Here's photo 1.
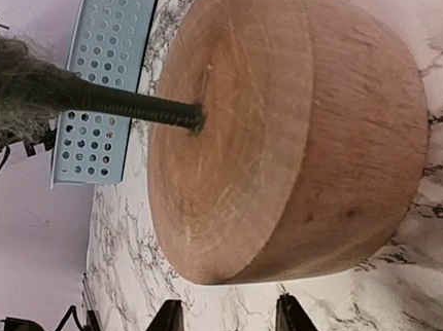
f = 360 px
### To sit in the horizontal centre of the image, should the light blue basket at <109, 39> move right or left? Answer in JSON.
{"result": "right"}

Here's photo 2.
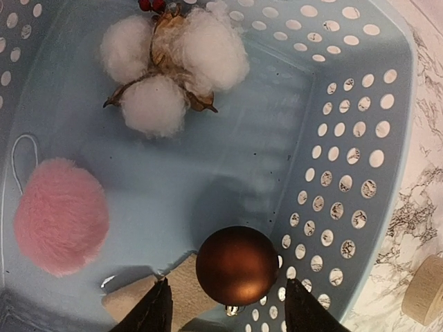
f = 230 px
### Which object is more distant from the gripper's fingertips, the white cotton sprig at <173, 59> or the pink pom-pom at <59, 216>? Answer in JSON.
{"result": "white cotton sprig"}

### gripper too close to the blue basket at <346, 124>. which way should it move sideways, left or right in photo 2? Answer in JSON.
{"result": "left"}

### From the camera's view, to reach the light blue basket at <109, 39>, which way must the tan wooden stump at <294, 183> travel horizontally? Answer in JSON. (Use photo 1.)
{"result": "left"}

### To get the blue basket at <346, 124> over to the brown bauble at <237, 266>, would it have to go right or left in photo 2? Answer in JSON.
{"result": "left"}

